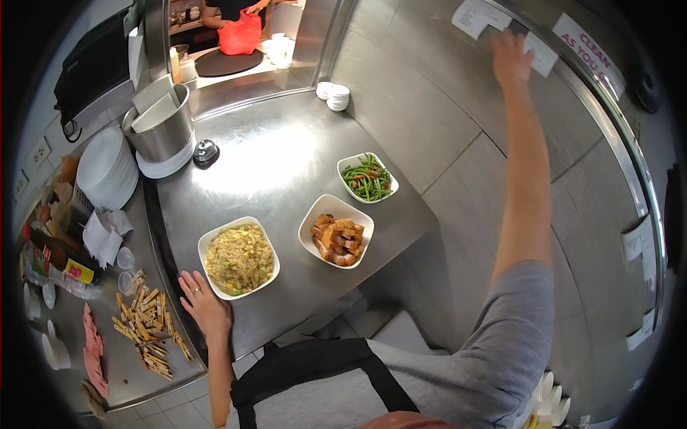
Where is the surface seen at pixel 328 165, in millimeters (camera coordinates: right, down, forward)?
(-53, -155, 618)

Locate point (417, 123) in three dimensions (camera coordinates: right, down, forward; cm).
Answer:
(20.6, -28.2, 57.5)

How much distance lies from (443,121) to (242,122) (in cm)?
60.5

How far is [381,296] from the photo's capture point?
1170 millimetres

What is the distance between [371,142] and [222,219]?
21.81 inches

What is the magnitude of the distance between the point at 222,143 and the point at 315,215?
375 mm

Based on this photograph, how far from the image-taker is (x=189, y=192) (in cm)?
45.0

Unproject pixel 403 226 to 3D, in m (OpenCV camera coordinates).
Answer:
(0.187, 0.022, 0.715)

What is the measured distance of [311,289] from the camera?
1.480 feet

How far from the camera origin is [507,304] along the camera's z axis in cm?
16.5

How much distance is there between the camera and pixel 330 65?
711 millimetres

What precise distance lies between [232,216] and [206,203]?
8.1cm

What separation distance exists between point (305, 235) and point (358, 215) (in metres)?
0.14

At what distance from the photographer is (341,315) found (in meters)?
1.29

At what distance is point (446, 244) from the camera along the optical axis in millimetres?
686

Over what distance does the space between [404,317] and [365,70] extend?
1.02 meters

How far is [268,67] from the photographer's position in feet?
2.74

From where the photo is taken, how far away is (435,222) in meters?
0.68
